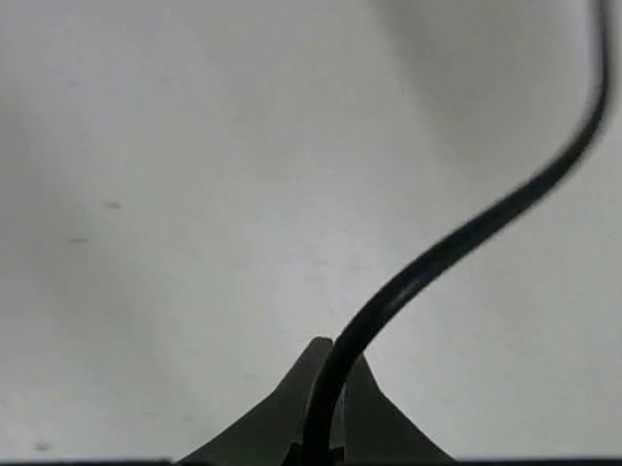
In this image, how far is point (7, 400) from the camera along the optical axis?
14.15 inches

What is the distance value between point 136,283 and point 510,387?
24.9cm

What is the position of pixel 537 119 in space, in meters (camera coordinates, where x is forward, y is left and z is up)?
(0.410, -0.151, 0.076)

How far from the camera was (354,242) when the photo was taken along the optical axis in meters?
0.391

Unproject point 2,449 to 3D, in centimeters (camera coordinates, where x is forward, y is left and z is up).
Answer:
(35.8, 17.5, -12.3)

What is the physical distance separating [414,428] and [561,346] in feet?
1.193

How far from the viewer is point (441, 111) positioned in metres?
0.400

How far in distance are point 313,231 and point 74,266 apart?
14.0 centimetres

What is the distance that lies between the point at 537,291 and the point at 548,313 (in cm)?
1.7

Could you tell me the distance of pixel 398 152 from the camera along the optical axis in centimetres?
39.6

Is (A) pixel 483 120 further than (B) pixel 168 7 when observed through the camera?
Yes

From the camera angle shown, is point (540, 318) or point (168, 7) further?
point (540, 318)

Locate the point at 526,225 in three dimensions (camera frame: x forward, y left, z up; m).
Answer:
(0.408, -0.144, 0.005)

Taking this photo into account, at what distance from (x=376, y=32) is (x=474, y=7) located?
6.9 centimetres

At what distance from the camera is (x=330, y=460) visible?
7.7 cm

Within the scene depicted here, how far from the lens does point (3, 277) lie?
1.183 ft

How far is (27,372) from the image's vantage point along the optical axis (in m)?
0.361

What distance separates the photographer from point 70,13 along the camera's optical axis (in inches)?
14.49

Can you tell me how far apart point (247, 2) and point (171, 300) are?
0.601ft

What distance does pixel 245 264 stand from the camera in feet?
1.249

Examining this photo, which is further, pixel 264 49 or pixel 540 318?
pixel 540 318
